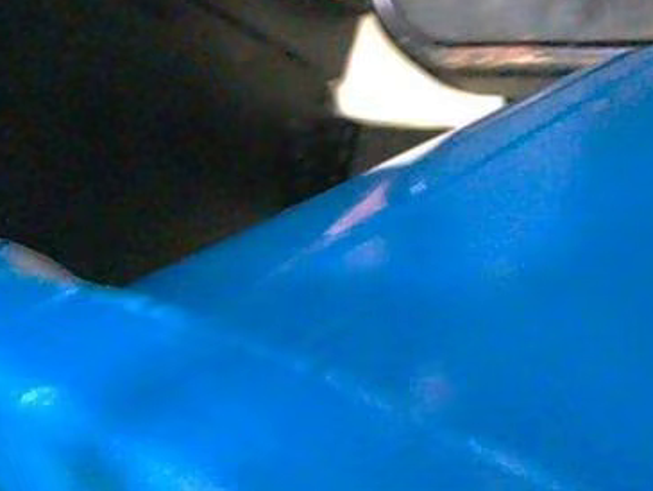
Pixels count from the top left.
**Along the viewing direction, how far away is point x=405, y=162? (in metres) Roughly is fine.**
The depth is 0.10 metres.

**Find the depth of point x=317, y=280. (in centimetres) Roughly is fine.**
7 centimetres from the camera.

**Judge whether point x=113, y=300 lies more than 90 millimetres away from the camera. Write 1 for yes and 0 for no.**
0

